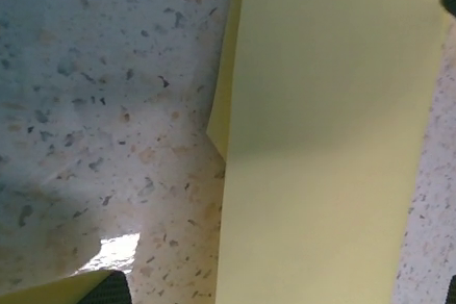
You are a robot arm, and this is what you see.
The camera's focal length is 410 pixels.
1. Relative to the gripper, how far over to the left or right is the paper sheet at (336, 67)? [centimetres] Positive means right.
1.5
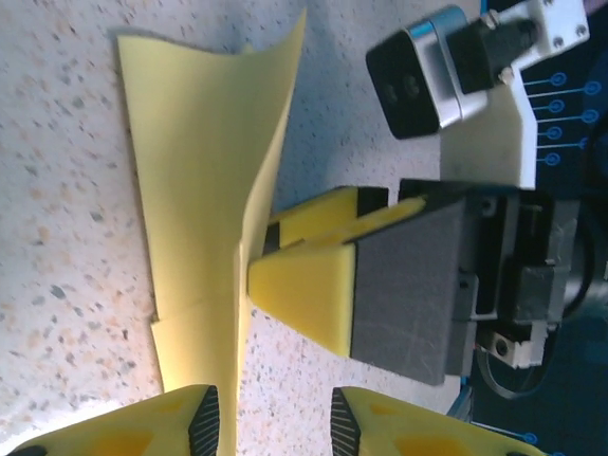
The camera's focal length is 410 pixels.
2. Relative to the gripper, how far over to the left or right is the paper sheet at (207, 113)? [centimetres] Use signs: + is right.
-2.9
